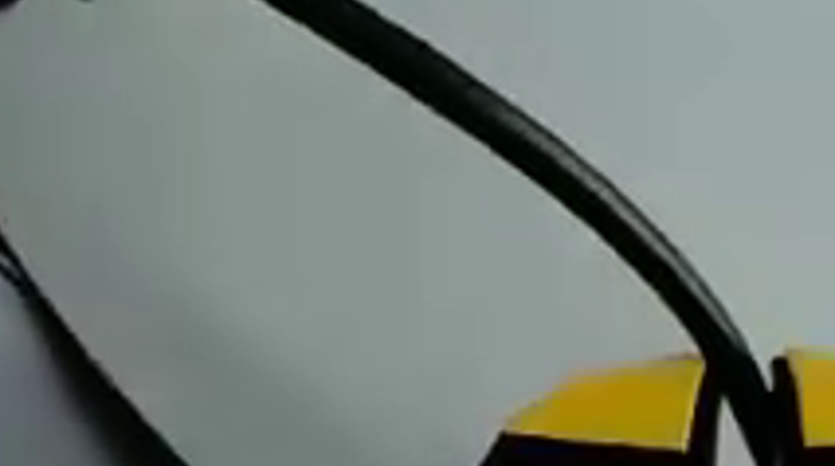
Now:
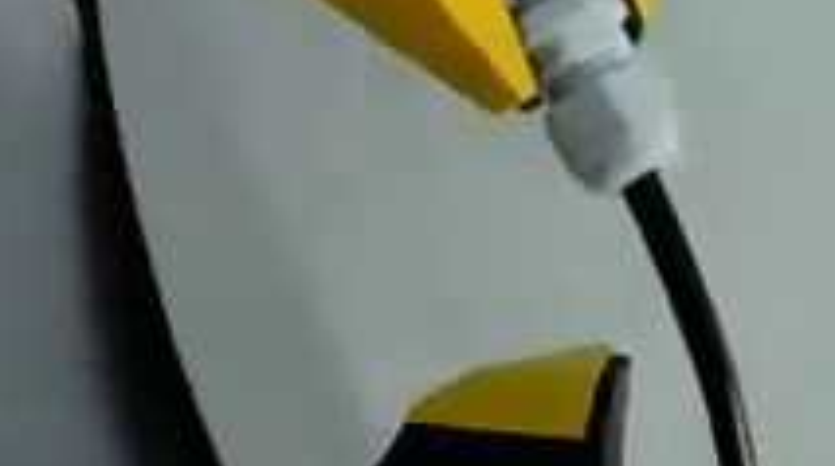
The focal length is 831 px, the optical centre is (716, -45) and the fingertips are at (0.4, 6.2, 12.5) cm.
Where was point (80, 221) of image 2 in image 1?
[79, 424]
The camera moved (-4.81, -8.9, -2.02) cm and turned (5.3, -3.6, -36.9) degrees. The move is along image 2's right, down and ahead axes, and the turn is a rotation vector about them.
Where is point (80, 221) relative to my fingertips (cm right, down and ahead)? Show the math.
Same point in image 1: (79, 424)
Lens distortion: too large to triangulate
Depth by eye ≈ 23.1 cm
Right of the camera ≈ -23.8 cm
Down from the camera ≈ 10.0 cm
Offset = (right, down, depth) - fingertips = (-23.8, 10.0, 23.1) - (0.4, 6.2, 12.5) = (-24.2, 3.8, 10.6) cm
Would closing now pinch that exact spot? no
